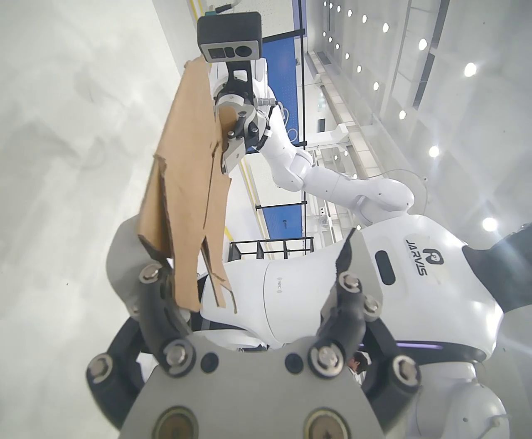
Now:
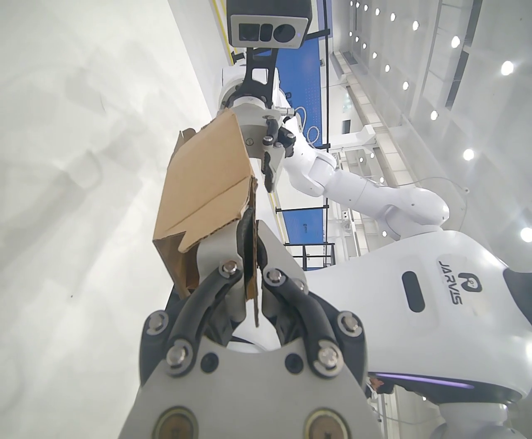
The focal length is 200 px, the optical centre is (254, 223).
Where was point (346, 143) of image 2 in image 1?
[322, 141]
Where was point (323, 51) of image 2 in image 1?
[299, 50]
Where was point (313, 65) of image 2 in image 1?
[289, 64]
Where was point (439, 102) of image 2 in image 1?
[407, 102]
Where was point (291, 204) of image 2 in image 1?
[270, 201]
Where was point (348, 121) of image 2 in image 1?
[323, 120]
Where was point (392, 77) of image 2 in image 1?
[364, 77]
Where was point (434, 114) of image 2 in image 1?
[402, 114]
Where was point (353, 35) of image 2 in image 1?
[327, 35]
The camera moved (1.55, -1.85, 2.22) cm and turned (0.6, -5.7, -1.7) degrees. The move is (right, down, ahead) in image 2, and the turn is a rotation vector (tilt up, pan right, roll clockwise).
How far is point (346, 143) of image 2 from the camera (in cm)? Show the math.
Same point in image 1: (322, 141)
Lens distortion: small
Corrected for the turn = (322, 141) rotated by (-0.6, 5.7, 1.7) degrees = (347, 143)
Disparity in x = 347 - 346 = 1 px, too small to triangulate
Estimated depth: about 538.0 cm
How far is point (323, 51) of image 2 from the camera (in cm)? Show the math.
Same point in image 1: (299, 50)
Lens distortion: too large to triangulate
Estimated depth: about 233.7 cm
